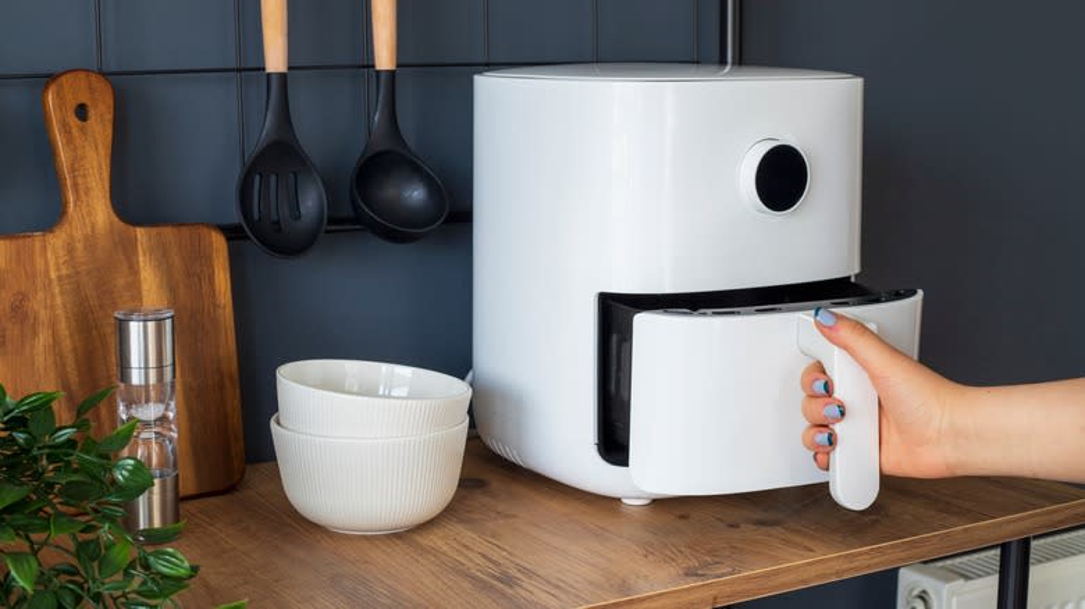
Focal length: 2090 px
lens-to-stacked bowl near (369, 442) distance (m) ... 1.49
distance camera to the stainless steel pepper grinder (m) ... 1.50
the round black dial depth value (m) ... 1.52
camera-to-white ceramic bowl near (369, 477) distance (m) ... 1.50
